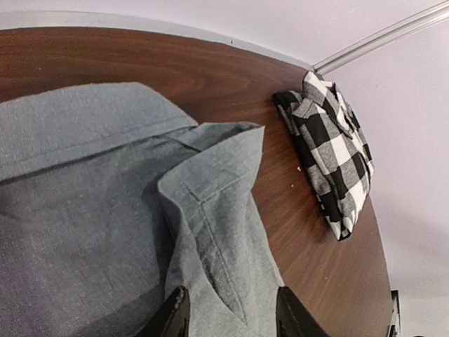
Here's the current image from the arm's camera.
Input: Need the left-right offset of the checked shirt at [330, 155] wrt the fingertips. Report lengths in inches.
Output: 5 to the right
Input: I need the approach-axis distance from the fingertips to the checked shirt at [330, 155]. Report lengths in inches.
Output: 8
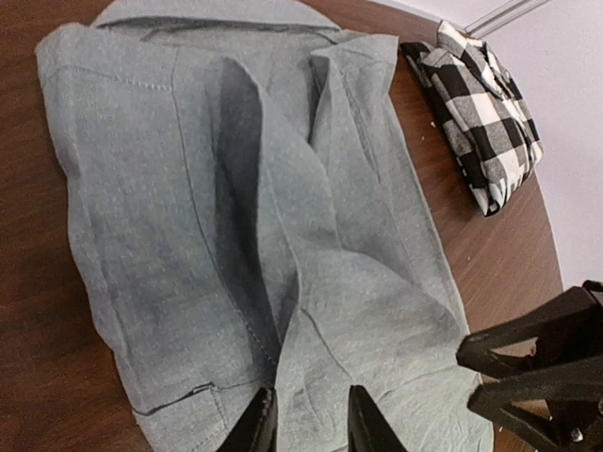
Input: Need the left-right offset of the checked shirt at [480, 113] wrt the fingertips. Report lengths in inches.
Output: 7 to the right
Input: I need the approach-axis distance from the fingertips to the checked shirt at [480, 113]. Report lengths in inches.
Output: 10
